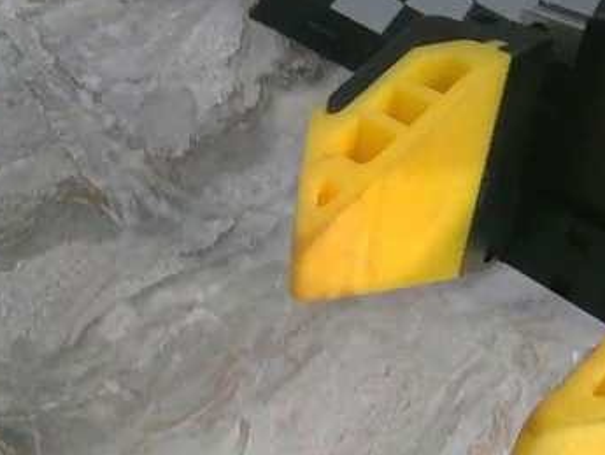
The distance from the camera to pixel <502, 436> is 371 mm.
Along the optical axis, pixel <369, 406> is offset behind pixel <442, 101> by 229 mm.
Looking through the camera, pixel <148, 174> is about 420 mm away.
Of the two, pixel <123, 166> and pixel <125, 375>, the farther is pixel <123, 166>.
